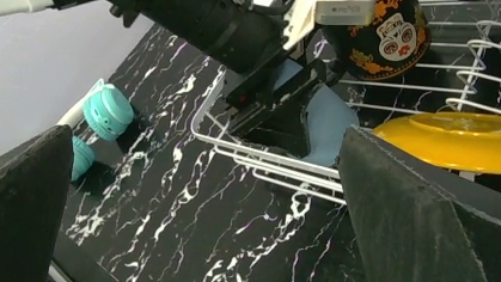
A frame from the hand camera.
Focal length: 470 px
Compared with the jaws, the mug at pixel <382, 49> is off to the right.
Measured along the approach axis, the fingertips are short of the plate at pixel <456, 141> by 9 centimetres.
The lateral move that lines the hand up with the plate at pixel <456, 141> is 17 centimetres right.
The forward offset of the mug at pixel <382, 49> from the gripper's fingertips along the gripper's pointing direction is 25 centimetres.
